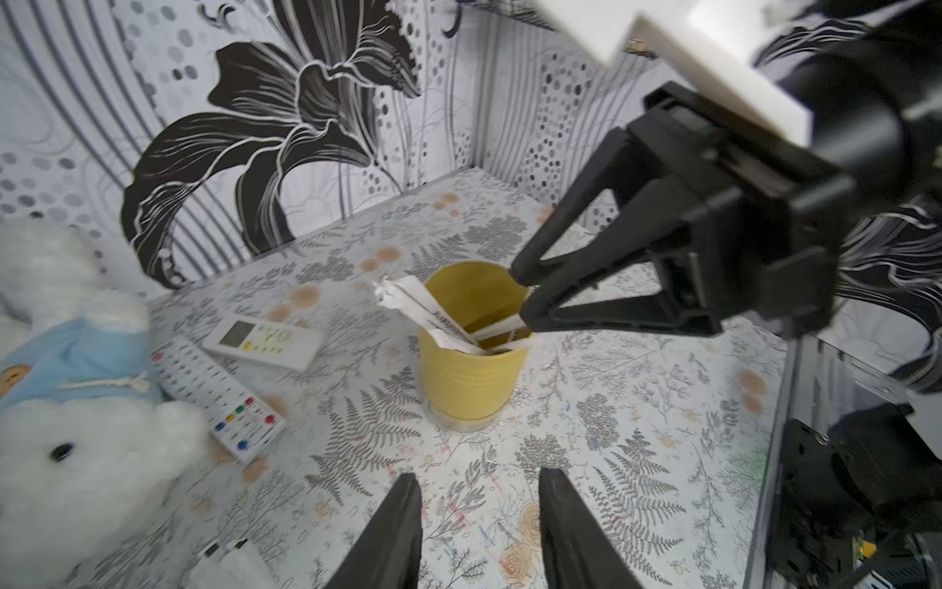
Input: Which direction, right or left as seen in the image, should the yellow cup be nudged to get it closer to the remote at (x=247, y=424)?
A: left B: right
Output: A: left
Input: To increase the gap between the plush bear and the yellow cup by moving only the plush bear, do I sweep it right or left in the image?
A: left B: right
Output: A: left
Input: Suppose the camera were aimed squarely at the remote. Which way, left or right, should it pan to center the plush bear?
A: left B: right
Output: A: left
